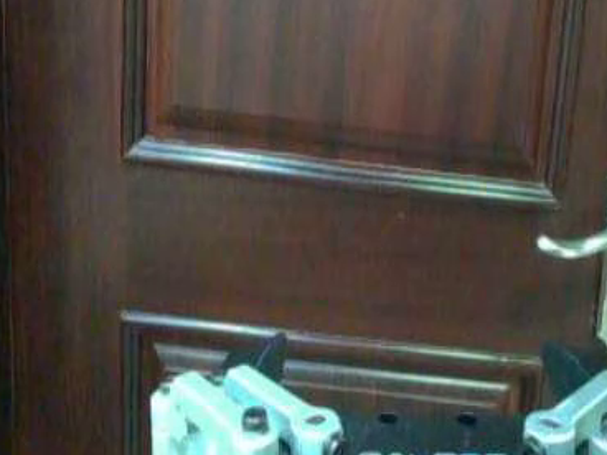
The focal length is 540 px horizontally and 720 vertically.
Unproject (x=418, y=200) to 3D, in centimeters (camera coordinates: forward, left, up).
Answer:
(54.0, -11.8, 2.1)

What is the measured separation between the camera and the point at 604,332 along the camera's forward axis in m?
0.526

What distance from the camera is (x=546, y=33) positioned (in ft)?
1.623

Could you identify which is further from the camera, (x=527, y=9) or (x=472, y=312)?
(x=472, y=312)

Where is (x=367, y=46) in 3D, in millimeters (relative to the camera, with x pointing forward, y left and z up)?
(528, -64, 136)

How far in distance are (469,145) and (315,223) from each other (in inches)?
6.61

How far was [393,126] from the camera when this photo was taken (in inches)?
21.13

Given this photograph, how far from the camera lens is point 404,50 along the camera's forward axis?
1.712ft

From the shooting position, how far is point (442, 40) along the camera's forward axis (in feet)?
1.685

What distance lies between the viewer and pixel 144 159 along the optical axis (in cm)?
57.5

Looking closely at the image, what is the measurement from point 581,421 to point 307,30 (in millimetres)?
447

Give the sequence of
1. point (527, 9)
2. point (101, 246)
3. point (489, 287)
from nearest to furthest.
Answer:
point (527, 9), point (489, 287), point (101, 246)

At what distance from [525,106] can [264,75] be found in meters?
0.264

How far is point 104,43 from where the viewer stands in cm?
56.2

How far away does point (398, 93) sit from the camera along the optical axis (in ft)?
1.739

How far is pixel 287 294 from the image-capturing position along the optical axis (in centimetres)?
57.9

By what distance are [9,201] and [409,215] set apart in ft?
1.343

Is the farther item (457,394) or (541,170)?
(457,394)

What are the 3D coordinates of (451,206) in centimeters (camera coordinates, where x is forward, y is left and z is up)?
(53.5, -15.2, 1.6)

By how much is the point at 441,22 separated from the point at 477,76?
0.180 ft

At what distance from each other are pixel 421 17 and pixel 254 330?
0.299 metres

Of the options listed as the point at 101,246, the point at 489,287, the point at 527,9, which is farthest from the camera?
the point at 101,246
